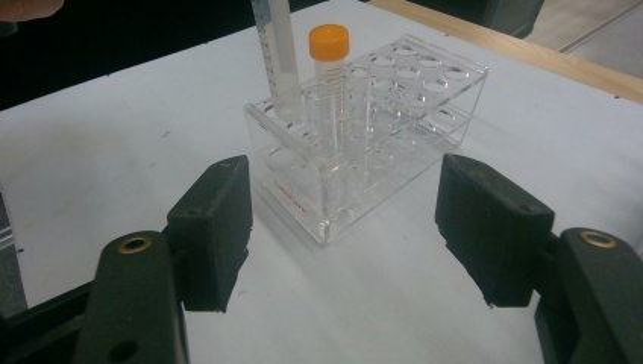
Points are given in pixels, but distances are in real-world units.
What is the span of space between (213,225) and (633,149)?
35.4 centimetres

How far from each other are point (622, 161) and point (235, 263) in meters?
0.33

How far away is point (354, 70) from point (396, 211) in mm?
108

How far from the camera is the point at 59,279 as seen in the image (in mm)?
211

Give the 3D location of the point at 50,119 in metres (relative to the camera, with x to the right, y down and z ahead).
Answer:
(-0.270, -0.063, 0.327)

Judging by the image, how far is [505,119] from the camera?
309 mm

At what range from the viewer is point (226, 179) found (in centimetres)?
8.4

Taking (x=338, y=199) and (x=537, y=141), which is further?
(x=537, y=141)

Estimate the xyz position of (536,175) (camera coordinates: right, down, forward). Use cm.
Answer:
(17.0, -0.5, 26.0)

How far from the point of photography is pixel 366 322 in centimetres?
18.8

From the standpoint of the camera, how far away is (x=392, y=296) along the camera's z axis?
19.8 centimetres

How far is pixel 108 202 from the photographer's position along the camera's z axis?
0.25 metres

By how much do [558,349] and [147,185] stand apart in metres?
0.28

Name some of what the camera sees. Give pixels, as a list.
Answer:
- clear rack (364, 144)

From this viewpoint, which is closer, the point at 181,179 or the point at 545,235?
the point at 545,235

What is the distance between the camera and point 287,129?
0.20 meters

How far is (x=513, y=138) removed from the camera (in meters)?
0.29
